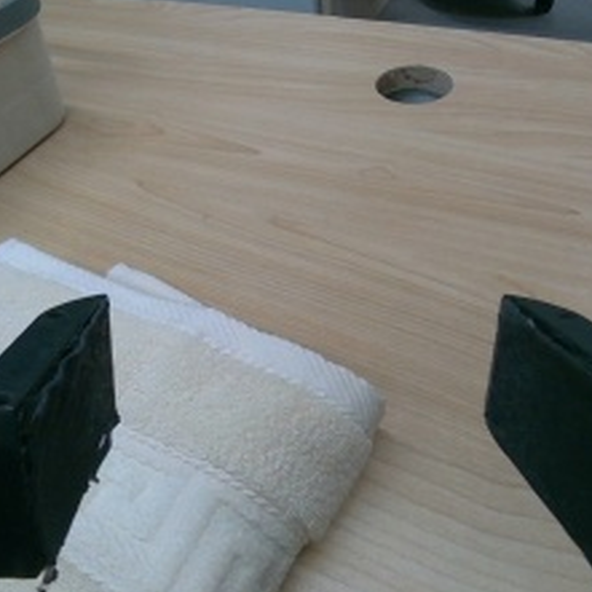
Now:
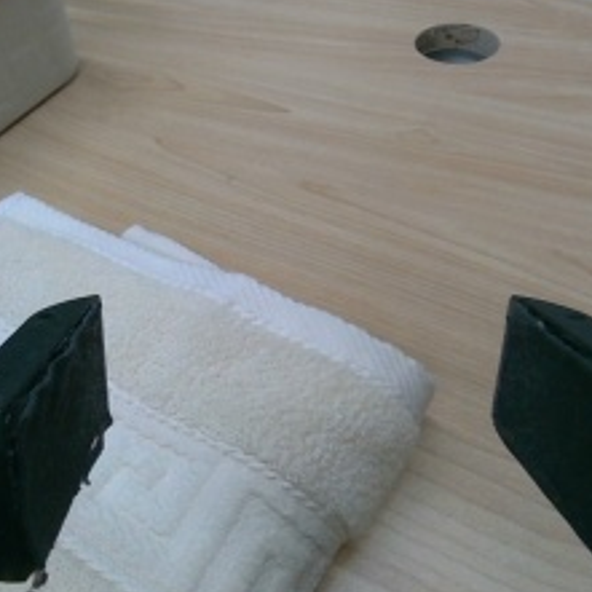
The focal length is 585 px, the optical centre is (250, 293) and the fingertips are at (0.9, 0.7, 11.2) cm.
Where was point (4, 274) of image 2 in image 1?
out of view
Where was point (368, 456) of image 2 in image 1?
[323, 466]
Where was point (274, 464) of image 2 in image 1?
[239, 476]
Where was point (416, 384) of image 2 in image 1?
[367, 402]
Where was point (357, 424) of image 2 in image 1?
[313, 438]
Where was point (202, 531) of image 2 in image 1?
[177, 536]
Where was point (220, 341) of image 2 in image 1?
[193, 369]
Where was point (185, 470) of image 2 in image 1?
[162, 483]
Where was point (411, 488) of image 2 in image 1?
[366, 495]
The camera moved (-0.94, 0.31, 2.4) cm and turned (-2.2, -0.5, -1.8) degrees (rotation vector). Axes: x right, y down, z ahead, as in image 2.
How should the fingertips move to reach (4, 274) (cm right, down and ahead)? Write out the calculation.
Match in image 1: out of view, so can't triangulate
Estimated depth: about 20.0 cm
Right of the camera = (x - centre x) * depth / focal length = (4 - 250) * 20.0 / 585 = -8.4 cm
Down from the camera = (y - centre y) * depth / focal length = (274 - 293) * 20.0 / 585 = -0.6 cm
Offset = (right, down, depth) - fingertips = (-8.4, -0.6, 20.0) - (0.9, 0.7, 11.2) = (-9.3, -1.3, 8.8) cm
Would closing now pinch that exact spot? no
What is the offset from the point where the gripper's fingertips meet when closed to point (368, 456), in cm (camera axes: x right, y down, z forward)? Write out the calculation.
Match in image 1: (323, 466)
Lens distortion: small
With the camera's turn undone = (323, 466) rotated by (2.2, 0.5, 1.8) degrees = (322, 444)
Disparity in x = 322 - 368 = -46 px
Pixels from centre = 322 - 250 = 72 px
Depth = (focal length * move right - pixels from centre * move ahead) / disparity = (585 * (-0.94) - 72 * 2.4) / (-46) = (-549.9 - 172.8) / (-46) = -722.7 / (-46) = 15.7 cm
Right of the camera = (x - centre x) * depth / focal length = (368 - 250) * 15.7 / 585 = 3.2 cm
Down from the camera = (y - centre y) * depth / focal length = (456 - 293) * 15.7 / 585 = 4.4 cm
Offset = (right, down, depth) - fingertips = (3.2, 4.4, 15.7) - (0.9, 0.7, 11.2) = (2.3, 3.7, 4.5) cm
Would closing now pinch that exact spot? no
